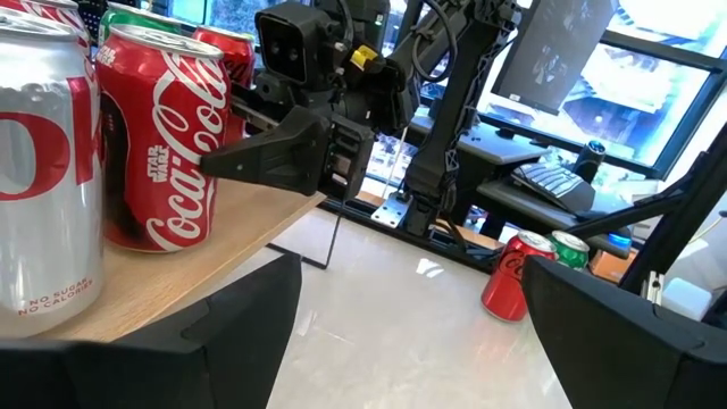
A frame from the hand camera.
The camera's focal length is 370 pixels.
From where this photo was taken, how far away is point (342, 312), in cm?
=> 45 centimetres
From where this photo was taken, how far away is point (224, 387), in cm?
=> 7 centimetres
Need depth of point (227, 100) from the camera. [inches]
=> 8 inches
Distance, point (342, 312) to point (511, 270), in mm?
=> 236 millimetres
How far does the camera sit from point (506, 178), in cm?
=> 100 centimetres
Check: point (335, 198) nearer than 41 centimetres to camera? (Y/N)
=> Y
